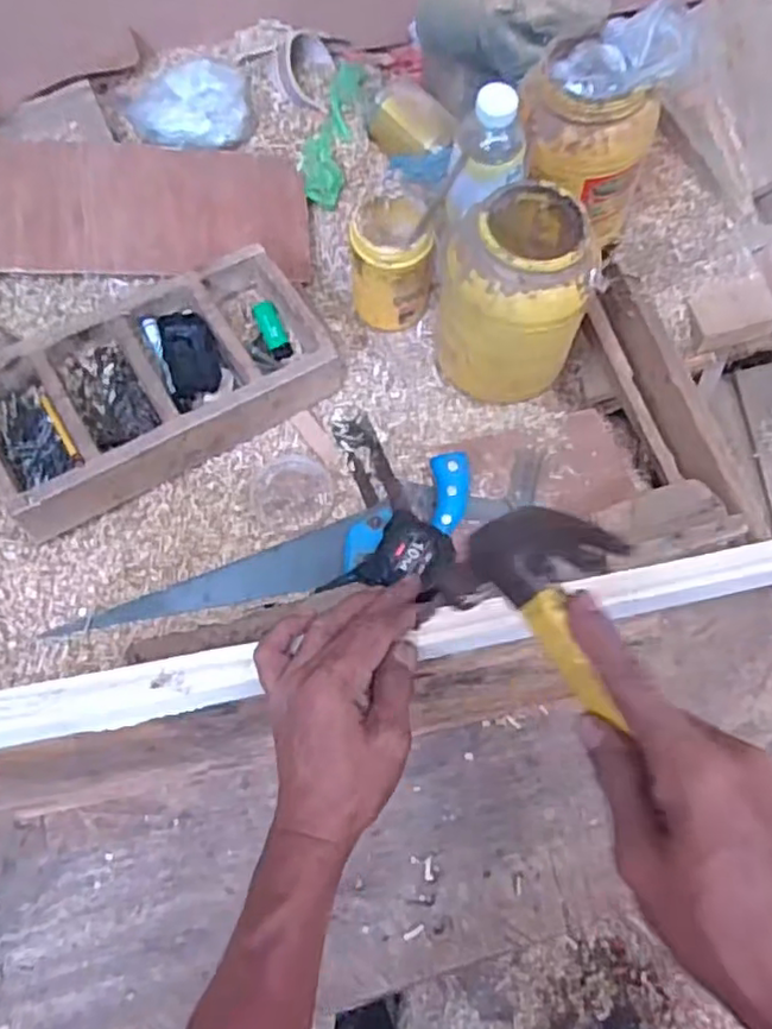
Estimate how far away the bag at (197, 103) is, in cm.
93.9
